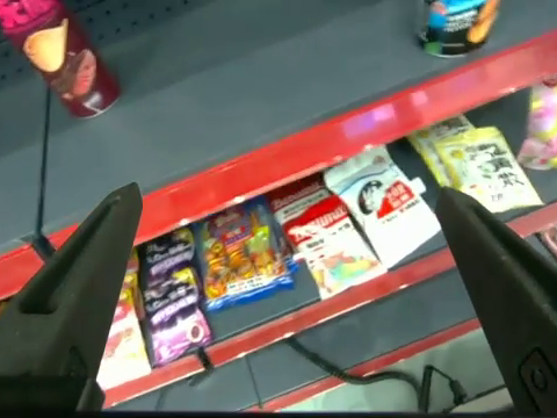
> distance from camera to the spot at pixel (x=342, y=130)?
~34.9 cm
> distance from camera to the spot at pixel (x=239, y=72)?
~41.4 cm
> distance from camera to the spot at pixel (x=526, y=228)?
~72.2 cm
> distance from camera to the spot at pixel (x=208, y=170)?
~34.4 cm
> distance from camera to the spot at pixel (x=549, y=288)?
~8.9 cm
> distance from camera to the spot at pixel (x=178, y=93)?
~41.9 cm
